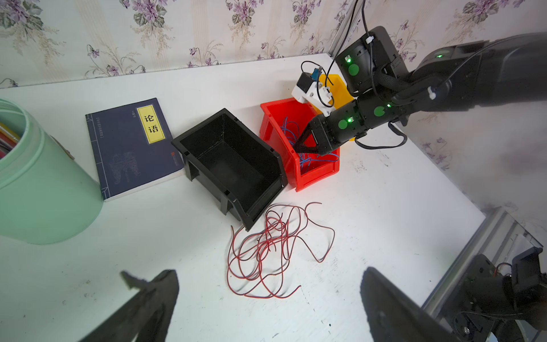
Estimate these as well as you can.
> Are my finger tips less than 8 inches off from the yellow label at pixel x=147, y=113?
no
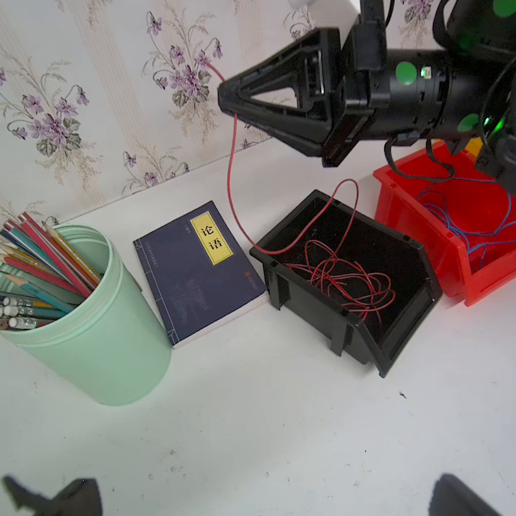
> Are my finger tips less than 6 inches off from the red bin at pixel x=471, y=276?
no
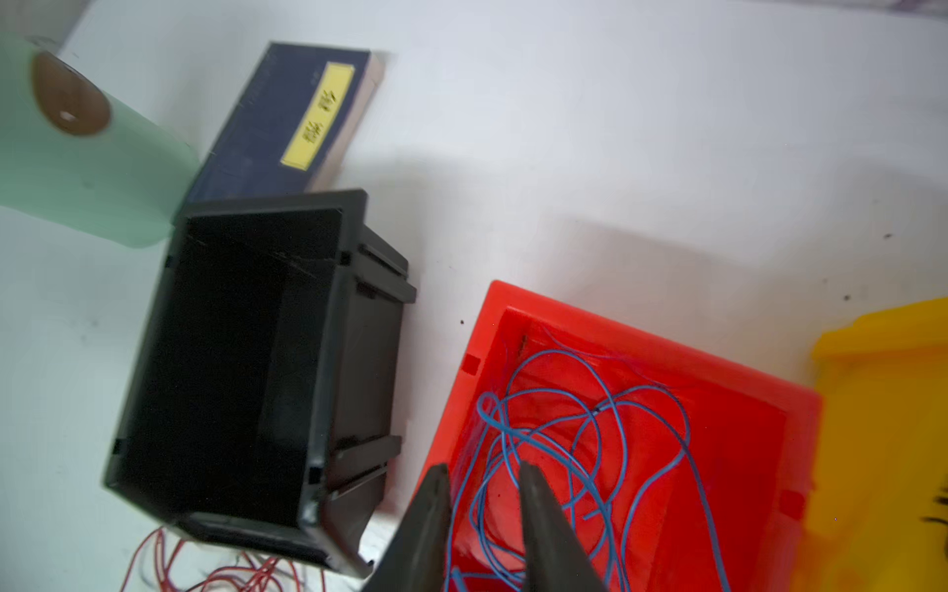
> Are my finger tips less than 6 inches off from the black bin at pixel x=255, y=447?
no
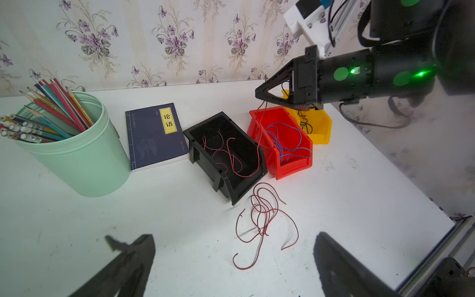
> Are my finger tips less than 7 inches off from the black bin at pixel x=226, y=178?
no
